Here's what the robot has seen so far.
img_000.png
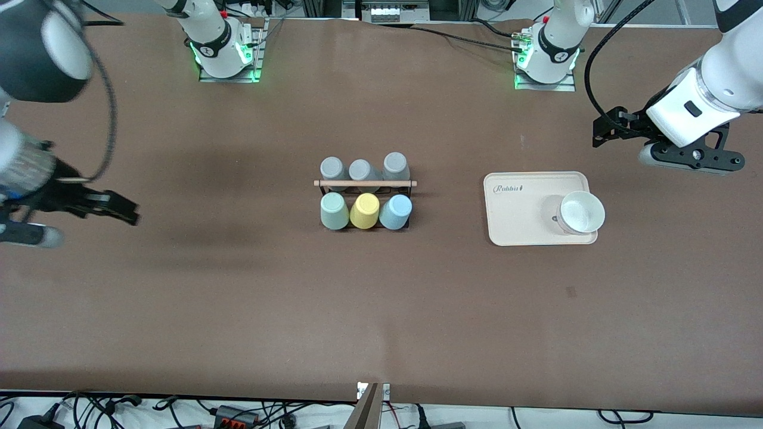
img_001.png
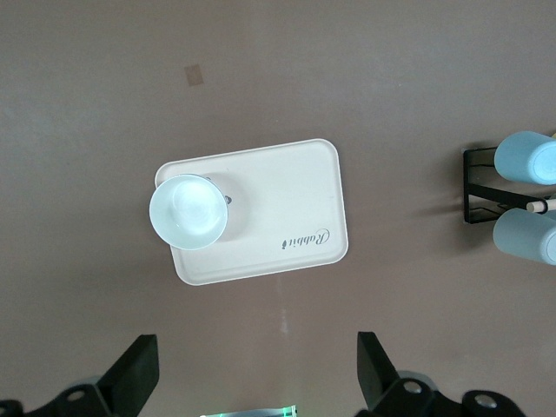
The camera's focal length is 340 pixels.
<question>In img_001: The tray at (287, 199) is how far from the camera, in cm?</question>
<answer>58.0 cm</answer>
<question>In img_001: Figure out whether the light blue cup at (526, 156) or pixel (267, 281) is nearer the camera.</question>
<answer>the light blue cup at (526, 156)</answer>
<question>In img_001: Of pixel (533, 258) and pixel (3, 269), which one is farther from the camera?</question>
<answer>pixel (3, 269)</answer>
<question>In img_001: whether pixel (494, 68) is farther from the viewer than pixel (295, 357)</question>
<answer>no</answer>
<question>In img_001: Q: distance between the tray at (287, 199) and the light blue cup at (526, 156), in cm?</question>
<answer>34.6 cm</answer>
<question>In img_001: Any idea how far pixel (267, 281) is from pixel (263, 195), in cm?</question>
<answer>15.9 cm</answer>
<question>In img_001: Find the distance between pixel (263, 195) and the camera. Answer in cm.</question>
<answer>57.6 cm</answer>
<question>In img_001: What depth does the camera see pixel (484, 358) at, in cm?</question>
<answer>67.2 cm</answer>
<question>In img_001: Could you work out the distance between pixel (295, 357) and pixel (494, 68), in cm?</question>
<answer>62.1 cm</answer>
